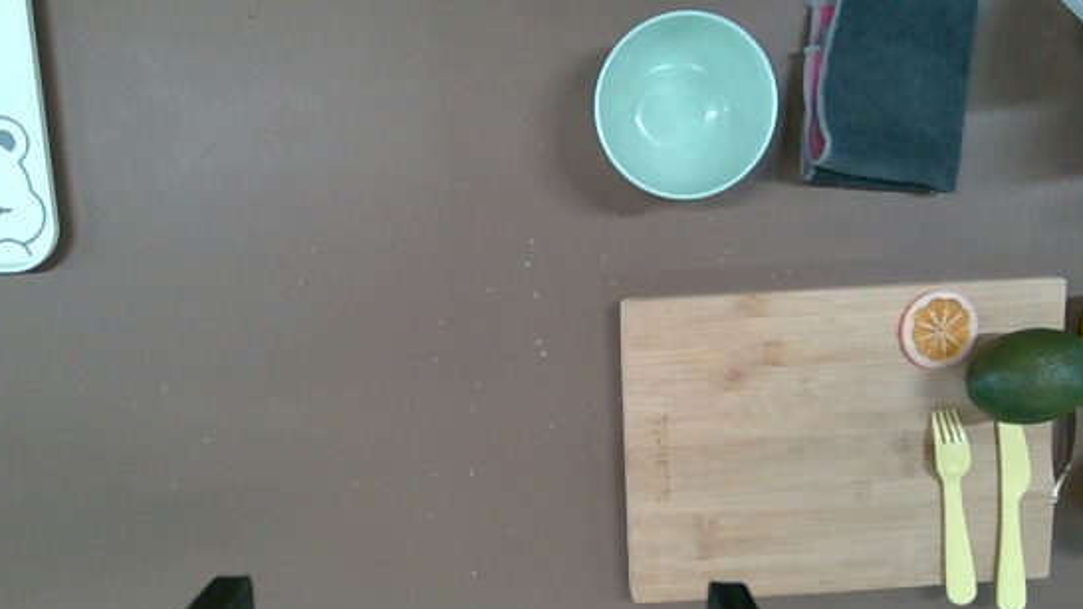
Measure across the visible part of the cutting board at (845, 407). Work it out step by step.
True size ≈ 23.7 cm
Edge pixels: (839, 287), (855, 589)
Size in the image = √((855 − 839)² + (589 − 287)²) = 302 px
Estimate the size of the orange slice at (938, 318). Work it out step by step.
True size ≈ 5.7 cm
Edge pixels: (938, 290), (938, 367)
Size in the image = 367 − 290 = 77 px
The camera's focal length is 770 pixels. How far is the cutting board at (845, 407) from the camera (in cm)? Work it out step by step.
Distance from the camera = focal length × true size / size in the image = 770 × 23.7 / 302 = 60.4 cm
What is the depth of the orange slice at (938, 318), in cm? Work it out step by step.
Distance from the camera = focal length × true size / size in the image = 770 × 5.7 / 77 = 57.0 cm
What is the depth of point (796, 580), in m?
0.593
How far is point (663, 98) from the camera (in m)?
0.535
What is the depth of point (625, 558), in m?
0.605
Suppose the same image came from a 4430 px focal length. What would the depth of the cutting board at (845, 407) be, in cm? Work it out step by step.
Distance from the camera = focal length × true size / size in the image = 4430 × 23.7 / 302 = 347.7 cm
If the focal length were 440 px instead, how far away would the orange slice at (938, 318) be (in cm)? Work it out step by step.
Distance from the camera = focal length × true size / size in the image = 440 × 5.7 / 77 = 32.6 cm
